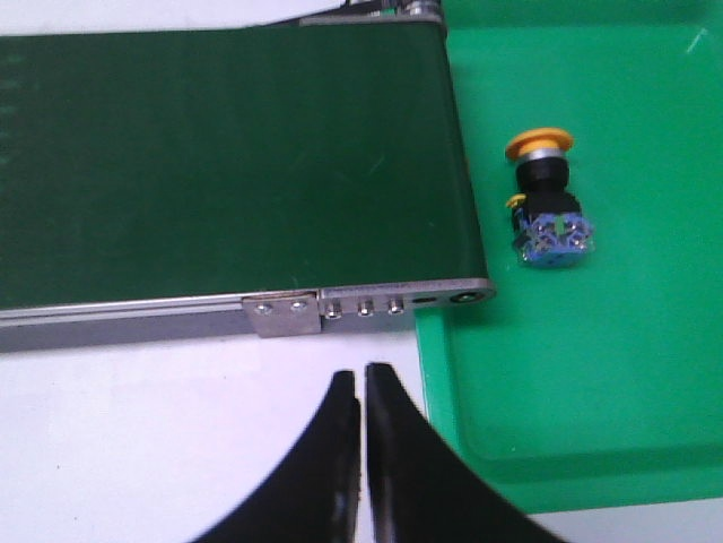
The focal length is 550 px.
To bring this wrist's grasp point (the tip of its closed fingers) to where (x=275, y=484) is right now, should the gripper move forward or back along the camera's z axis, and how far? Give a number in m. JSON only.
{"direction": "back", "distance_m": 0.044}

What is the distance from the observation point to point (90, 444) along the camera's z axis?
0.279 meters

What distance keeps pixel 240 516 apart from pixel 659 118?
0.386 meters

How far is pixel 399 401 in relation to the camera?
0.315 feet

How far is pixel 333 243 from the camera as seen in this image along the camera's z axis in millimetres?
251

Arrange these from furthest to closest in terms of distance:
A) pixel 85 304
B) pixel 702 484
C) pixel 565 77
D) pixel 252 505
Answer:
pixel 565 77 → pixel 702 484 → pixel 85 304 → pixel 252 505

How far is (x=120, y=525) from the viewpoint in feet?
0.875

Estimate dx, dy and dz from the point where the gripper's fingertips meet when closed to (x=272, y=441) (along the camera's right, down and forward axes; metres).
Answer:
(-0.046, 0.061, 0.168)

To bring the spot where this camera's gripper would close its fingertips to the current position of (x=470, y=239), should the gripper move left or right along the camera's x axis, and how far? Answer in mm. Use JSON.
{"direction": "right", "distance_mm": 49}

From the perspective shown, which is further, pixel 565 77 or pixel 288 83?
pixel 565 77

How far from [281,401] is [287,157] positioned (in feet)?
0.412

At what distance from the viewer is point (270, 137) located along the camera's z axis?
0.269 metres

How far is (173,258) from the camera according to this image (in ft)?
0.800

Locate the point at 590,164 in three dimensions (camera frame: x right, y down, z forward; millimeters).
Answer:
(146, -59, 352)

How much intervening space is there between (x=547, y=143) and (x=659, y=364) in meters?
0.136

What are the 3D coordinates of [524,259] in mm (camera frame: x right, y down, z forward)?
(95, 1, 317)

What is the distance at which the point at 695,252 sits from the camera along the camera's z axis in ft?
1.087

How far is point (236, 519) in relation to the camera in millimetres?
65

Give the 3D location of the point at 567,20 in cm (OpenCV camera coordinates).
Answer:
(14.4, -16.3, 38.5)

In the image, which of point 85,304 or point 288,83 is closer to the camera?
point 85,304

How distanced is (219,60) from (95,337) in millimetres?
149

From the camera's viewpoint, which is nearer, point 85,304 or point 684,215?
point 85,304

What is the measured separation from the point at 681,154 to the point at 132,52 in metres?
0.329

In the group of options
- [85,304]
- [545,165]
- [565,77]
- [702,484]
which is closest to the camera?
[85,304]

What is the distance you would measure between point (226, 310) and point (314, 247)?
4.8 cm

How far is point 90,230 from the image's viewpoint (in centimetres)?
24.6

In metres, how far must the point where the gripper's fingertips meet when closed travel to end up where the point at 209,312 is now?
0.150
